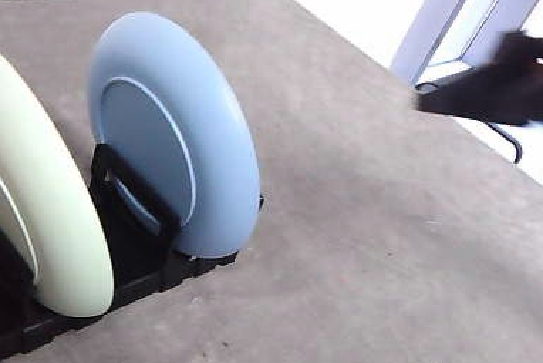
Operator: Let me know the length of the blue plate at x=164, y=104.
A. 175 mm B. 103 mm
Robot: A. 175 mm
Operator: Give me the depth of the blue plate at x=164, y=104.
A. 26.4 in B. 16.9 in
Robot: B. 16.9 in
